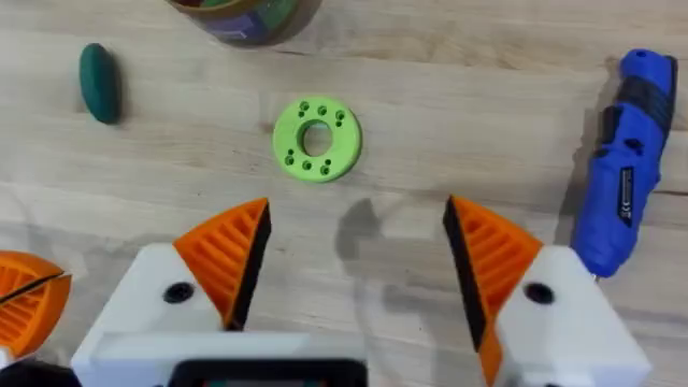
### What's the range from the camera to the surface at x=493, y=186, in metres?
The surface at x=493, y=186 sits about 0.390 metres away.

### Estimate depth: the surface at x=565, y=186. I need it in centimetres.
I'd estimate 38.1 centimetres.

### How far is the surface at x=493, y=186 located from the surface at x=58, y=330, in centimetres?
The distance is about 50.6 centimetres.

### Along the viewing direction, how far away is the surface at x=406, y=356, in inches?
The depth is 15.4 inches.

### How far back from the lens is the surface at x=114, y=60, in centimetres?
It's 45.9 centimetres away.

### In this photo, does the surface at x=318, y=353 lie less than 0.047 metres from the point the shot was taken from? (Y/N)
N

